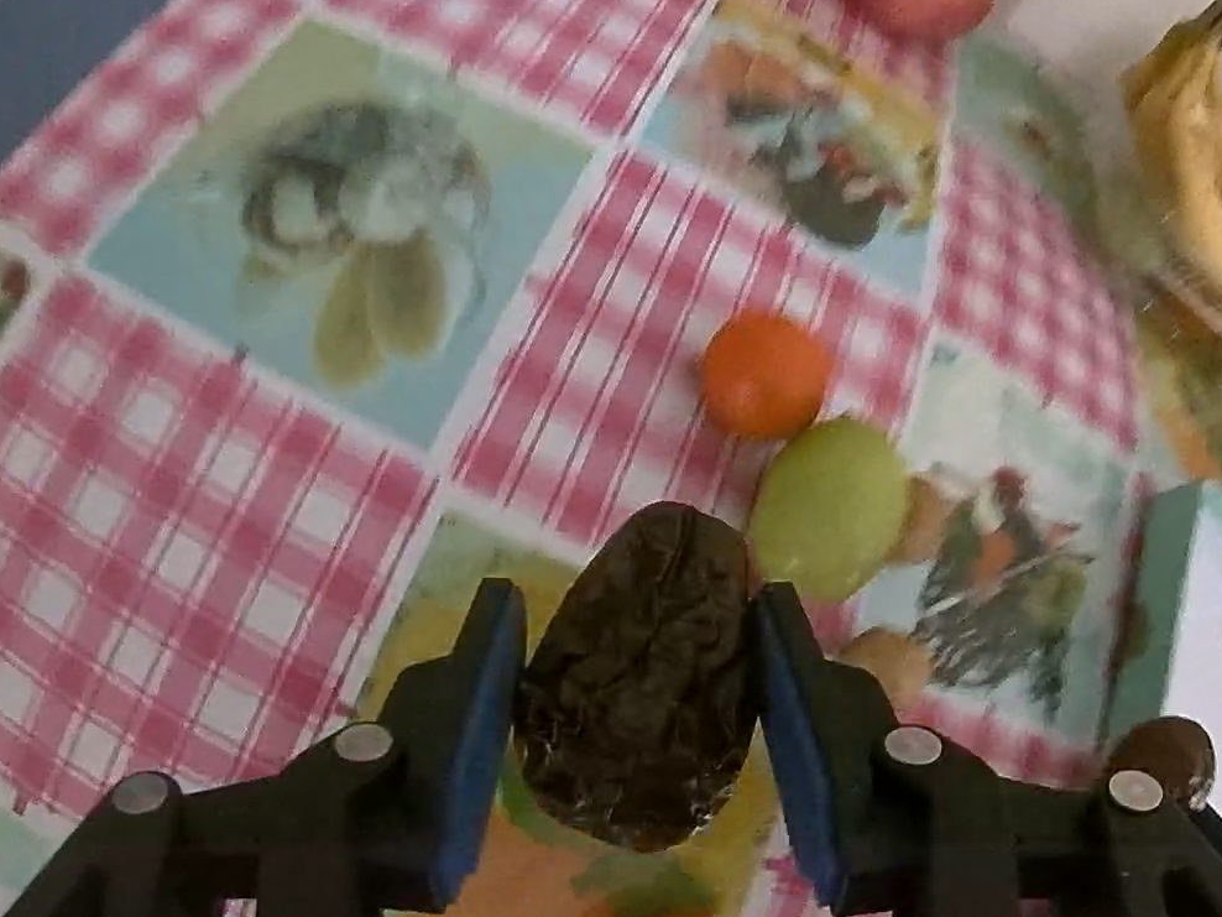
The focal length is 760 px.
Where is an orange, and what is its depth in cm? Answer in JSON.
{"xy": [762, 374], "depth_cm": 20.0}
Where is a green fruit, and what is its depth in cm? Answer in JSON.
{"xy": [831, 503], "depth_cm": 18.6}
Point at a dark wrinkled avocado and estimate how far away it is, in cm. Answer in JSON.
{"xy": [631, 715], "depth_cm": 9.6}
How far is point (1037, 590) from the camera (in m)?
0.24
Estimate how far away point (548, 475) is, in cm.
19.8
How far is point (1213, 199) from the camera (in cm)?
26.6
